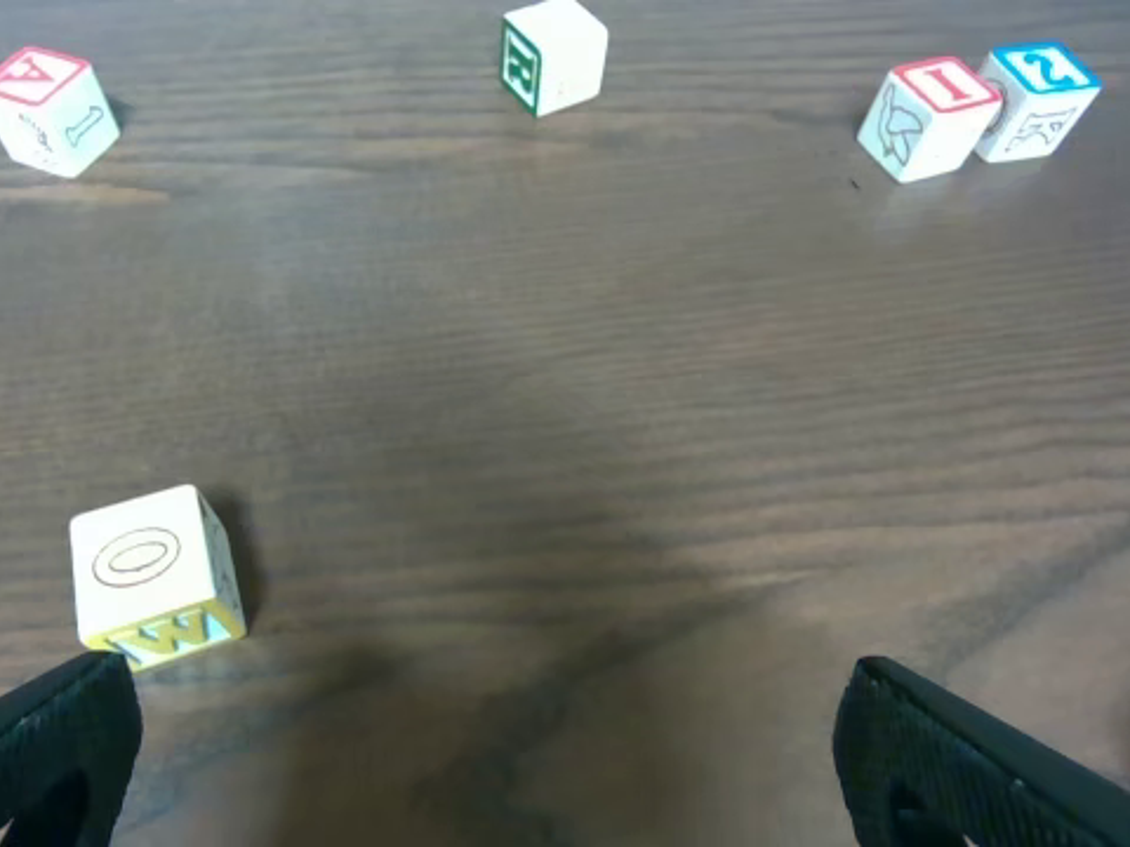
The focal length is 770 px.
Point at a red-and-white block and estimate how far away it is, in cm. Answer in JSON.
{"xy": [38, 95], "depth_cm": 26.2}
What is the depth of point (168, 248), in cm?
26.5
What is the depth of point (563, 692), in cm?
18.7
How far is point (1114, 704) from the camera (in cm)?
18.7
